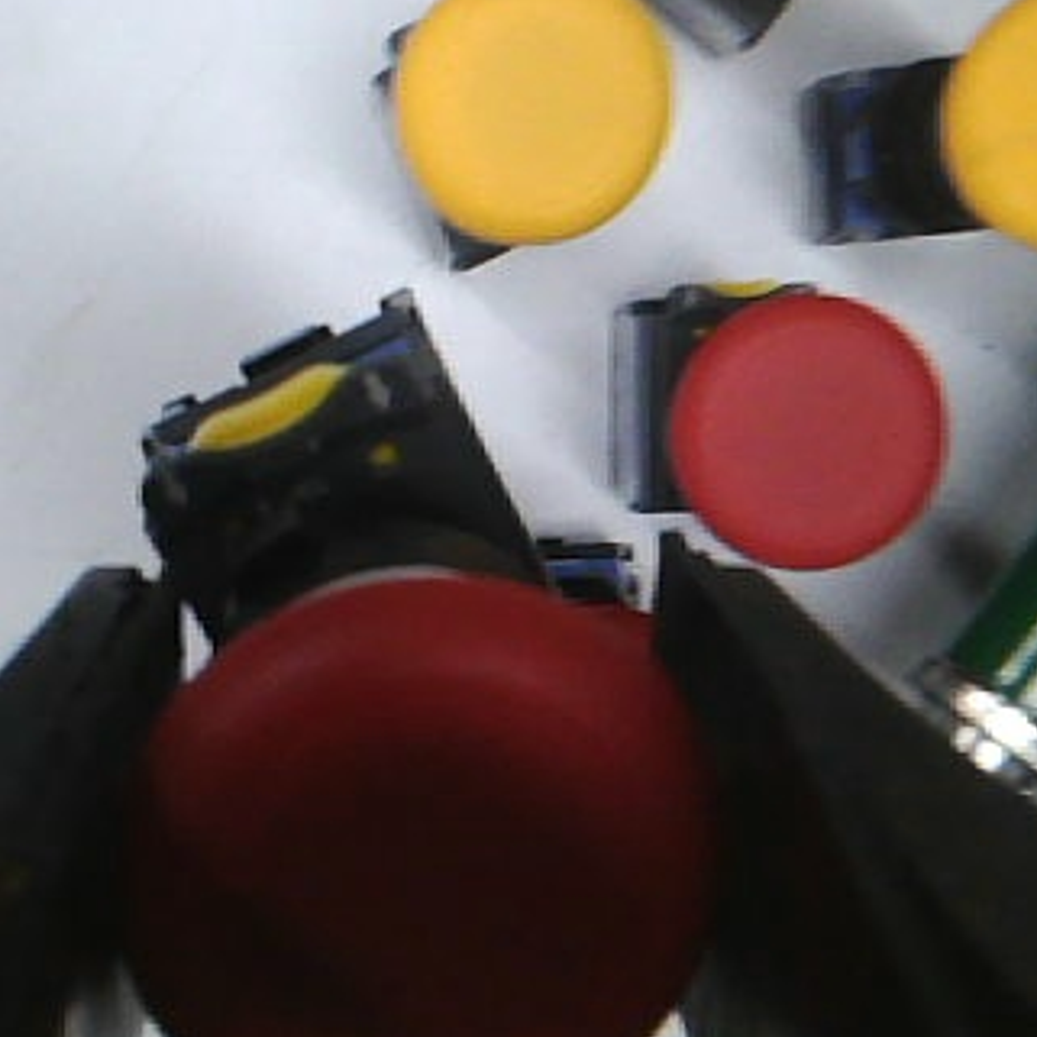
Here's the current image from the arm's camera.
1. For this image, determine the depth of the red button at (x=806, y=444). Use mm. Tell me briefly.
The distance between the lens and the red button at (x=806, y=444) is 216 mm.
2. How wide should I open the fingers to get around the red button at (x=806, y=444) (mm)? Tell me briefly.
For the red button at (x=806, y=444), the width is 37 mm.
